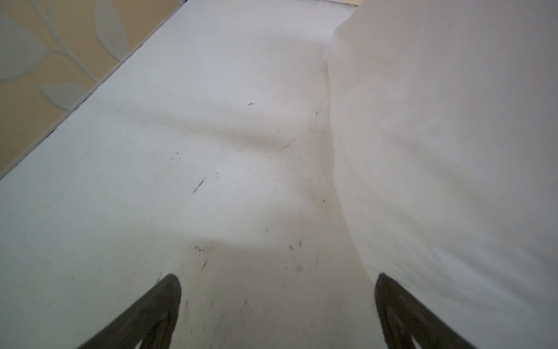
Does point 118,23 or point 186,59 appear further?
point 118,23

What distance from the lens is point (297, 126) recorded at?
18.2 centimetres

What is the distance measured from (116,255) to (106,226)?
0.02 metres

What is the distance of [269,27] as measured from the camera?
27.0 centimetres

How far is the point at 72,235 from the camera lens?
131 mm

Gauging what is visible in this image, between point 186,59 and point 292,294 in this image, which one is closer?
point 292,294

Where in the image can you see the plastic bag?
[452, 151]

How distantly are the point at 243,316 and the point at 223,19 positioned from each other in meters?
0.33

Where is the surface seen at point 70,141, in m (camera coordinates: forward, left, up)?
(0.169, 0.181, 0.027)

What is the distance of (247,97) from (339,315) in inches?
7.32

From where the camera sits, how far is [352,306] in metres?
0.12

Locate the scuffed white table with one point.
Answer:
[181,181]

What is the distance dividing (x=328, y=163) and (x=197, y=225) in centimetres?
11.1

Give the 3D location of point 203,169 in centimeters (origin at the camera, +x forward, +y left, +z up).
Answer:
(15.8, 6.1, 0.4)

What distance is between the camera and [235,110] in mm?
190

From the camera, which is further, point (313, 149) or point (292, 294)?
point (313, 149)

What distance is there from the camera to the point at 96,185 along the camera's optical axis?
0.15m

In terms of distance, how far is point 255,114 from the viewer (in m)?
0.19

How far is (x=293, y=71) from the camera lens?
0.729ft
